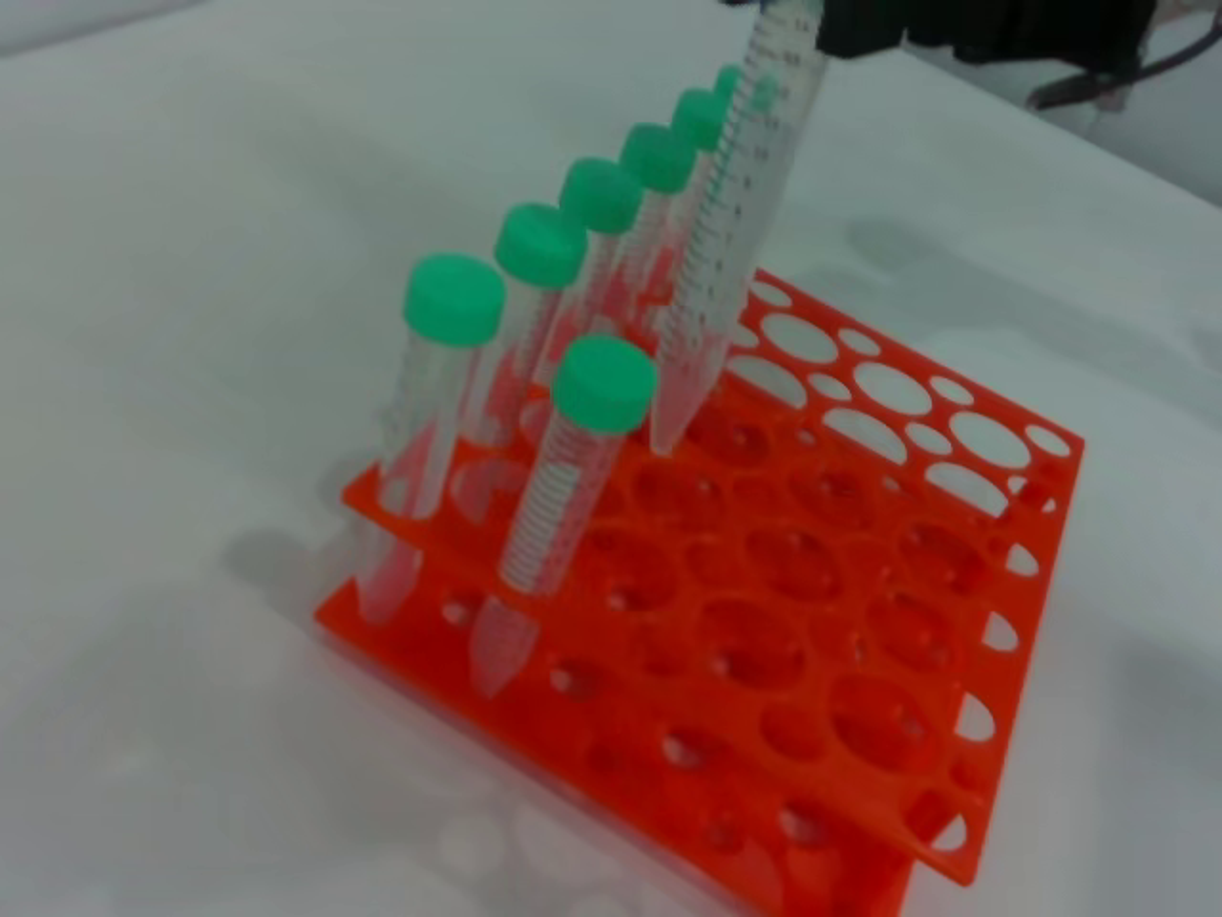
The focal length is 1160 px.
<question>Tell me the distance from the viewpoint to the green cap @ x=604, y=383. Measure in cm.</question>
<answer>23.3 centimetres</answer>
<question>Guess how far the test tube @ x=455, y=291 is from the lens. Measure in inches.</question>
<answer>9.4 inches</answer>
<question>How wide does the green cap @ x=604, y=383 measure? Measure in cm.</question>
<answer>2.0 centimetres</answer>
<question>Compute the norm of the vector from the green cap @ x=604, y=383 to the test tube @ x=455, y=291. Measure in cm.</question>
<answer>3.6 centimetres</answer>
